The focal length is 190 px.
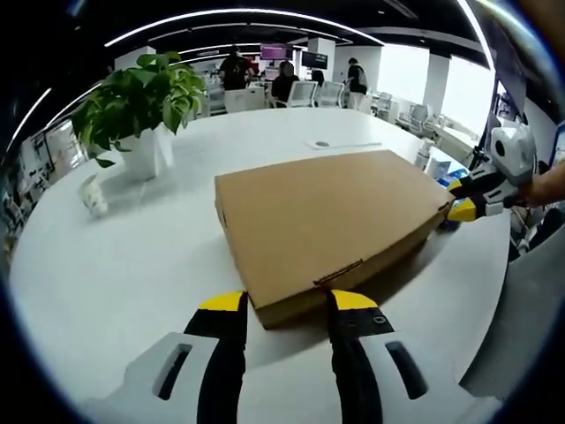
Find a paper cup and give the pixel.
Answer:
(91, 196)

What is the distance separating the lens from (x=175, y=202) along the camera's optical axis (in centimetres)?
30.2

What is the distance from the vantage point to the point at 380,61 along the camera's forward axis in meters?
3.696

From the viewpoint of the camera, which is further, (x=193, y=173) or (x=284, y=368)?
(x=193, y=173)

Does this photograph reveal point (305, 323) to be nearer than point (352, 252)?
No

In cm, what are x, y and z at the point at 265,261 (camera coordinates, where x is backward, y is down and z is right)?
(-11.8, 3.4, -1.5)

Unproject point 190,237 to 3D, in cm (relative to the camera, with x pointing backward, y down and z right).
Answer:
(-24.4, 4.0, -14.4)

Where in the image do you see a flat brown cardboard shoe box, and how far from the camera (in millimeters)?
[327,212], 155 millimeters

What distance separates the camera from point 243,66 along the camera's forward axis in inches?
79.64

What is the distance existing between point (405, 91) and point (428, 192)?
5.537 metres

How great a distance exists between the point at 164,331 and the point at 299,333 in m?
0.149

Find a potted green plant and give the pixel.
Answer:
(137, 102)

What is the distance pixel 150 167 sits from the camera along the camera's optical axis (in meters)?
0.348

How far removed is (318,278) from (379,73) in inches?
242.16

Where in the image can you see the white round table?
(106, 265)

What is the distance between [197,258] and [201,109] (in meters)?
3.117

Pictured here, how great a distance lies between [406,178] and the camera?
21.1 cm

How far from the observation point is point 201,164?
41.1cm

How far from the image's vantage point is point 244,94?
90.57 inches

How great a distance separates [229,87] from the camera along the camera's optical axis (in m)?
2.175

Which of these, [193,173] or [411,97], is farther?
[411,97]
